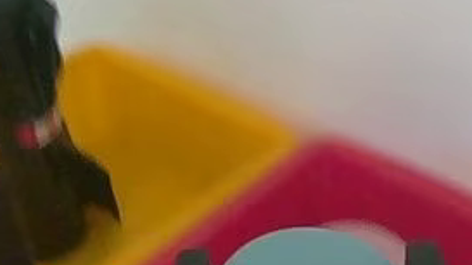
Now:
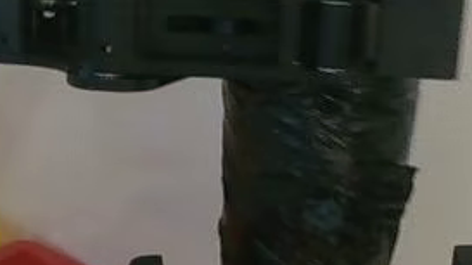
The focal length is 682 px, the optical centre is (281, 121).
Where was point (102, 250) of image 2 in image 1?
[418, 140]
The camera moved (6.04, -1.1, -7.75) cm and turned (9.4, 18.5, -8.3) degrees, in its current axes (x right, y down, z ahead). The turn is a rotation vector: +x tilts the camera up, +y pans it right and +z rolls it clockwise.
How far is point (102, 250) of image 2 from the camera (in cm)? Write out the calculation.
In image 1: (418, 140)
Lens distortion: small
With the camera's turn undone = (418, 140) rotated by (-9.4, -18.5, 8.3) degrees = (184, 257)
Disparity in x = 184 - 102 = 82 px
Pixels from centre = 184 - 281 = -97 px
Depth = (focal length · move right - pixels from centre · move ahead) / disparity = (682 · 6.04 - (-97) · (-7.75)) / 82 = (4119.28 - 751.75) / 82 = 3367.53 / 82 = 41.1 cm
